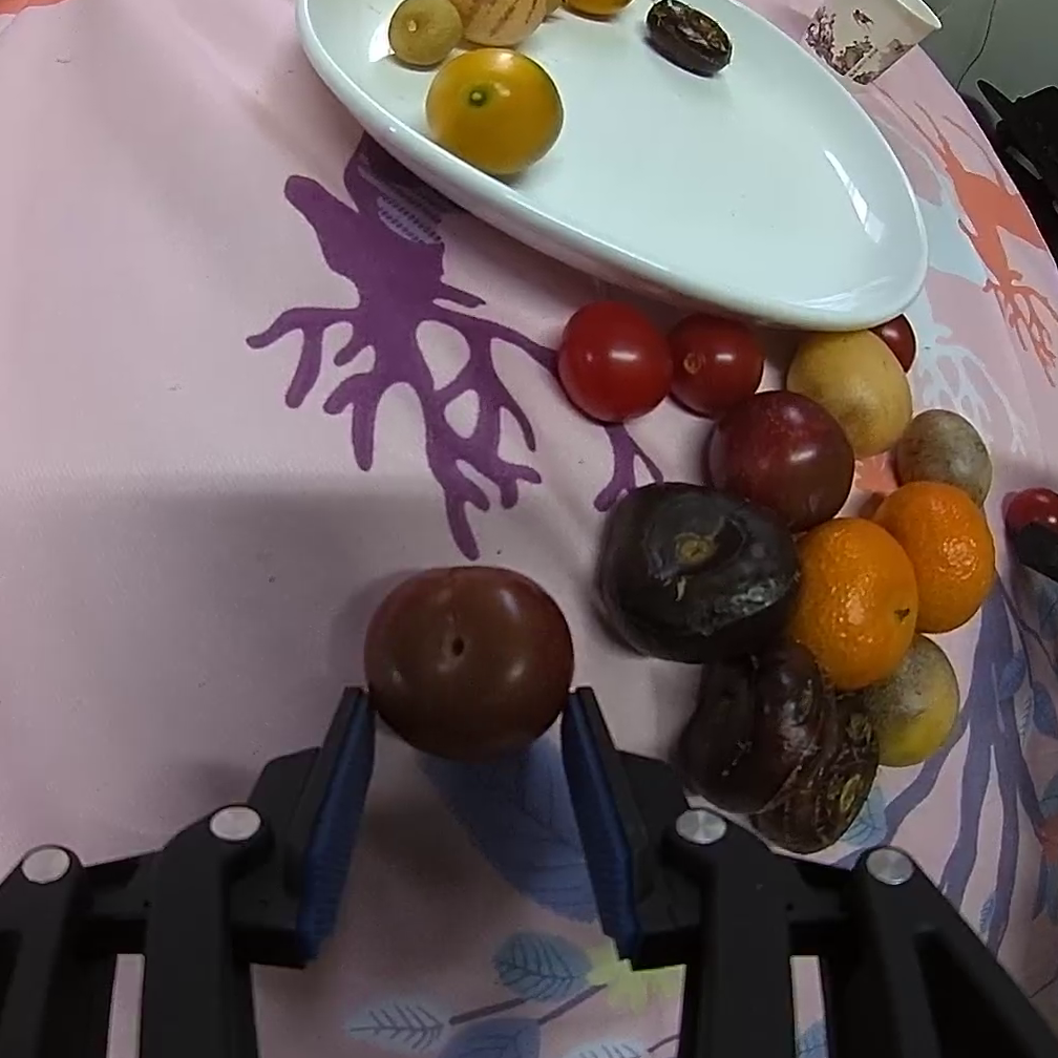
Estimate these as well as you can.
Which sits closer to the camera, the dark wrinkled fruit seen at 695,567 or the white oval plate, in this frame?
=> the dark wrinkled fruit
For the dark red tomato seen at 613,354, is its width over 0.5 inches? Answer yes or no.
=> yes
